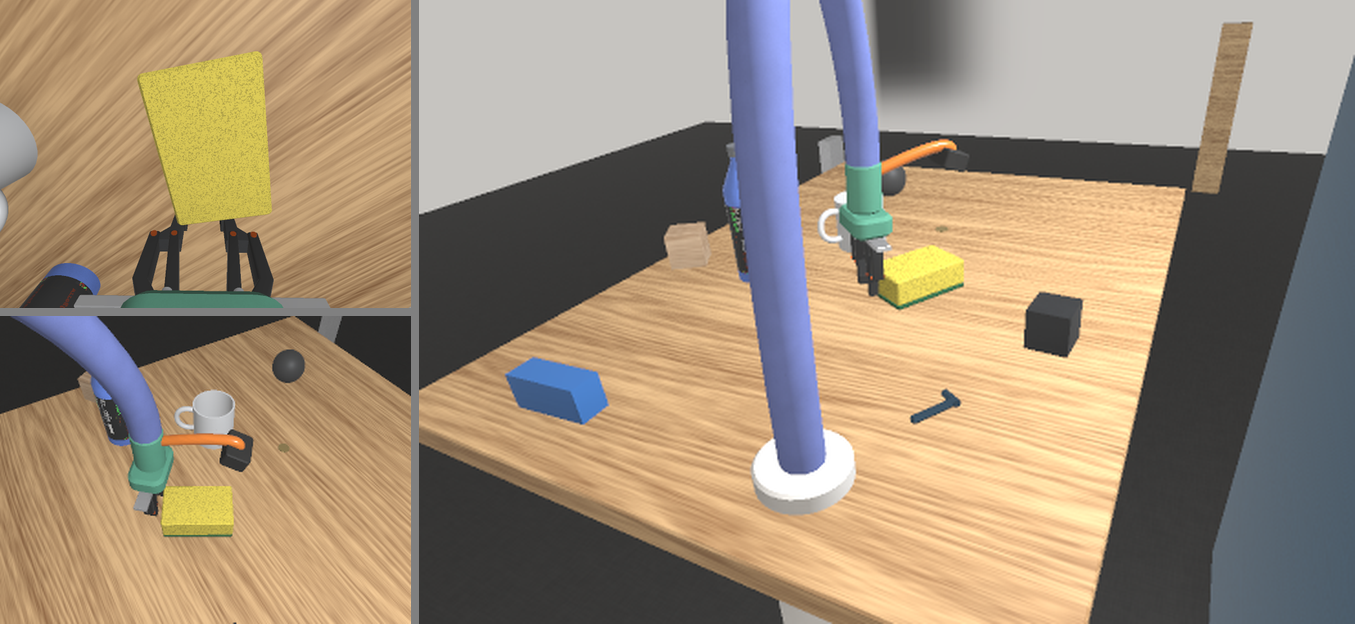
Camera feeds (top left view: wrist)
From where the picture was taken, the sponge at (211,136) is about 12cm away.
From where the picture was taken, pixel (120,226) is about 20cm away.
From where the picture was taken, pixel (165,63) is about 15cm away.
